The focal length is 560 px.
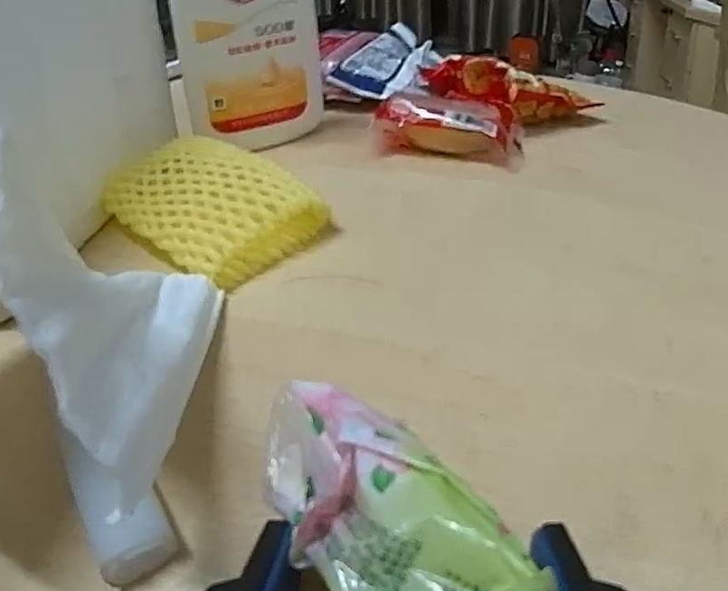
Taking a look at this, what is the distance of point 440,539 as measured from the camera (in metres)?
0.085

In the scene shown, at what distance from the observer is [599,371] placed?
161 millimetres

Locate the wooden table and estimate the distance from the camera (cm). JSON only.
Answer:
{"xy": [685, 337], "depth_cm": 17.1}

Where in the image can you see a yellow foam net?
(220, 206)

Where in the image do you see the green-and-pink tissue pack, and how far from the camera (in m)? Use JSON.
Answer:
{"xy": [414, 545], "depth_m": 0.086}

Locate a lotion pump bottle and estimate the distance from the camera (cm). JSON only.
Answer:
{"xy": [244, 21], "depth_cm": 26.7}

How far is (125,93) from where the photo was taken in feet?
0.859

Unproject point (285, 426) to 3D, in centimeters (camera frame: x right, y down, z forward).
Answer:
(-1.7, 2.7, 11.3)

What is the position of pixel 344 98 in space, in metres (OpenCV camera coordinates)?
(-0.015, -0.131, 0.351)

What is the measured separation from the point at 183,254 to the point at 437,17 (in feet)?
12.027

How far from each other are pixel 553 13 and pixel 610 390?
3391 mm

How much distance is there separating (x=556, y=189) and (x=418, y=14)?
3.469 metres

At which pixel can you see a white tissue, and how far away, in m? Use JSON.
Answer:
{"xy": [52, 283], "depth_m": 0.093}

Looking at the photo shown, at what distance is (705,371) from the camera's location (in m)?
0.158

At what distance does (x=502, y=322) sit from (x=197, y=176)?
14.8 centimetres

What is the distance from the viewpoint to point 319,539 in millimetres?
95

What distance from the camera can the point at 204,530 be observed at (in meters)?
0.128

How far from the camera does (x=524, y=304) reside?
0.618 feet

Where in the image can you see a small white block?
(125, 518)

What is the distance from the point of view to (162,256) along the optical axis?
9.08 inches

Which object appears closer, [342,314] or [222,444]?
[222,444]

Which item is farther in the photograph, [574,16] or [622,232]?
[574,16]

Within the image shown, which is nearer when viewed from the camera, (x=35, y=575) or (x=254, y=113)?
(x=35, y=575)
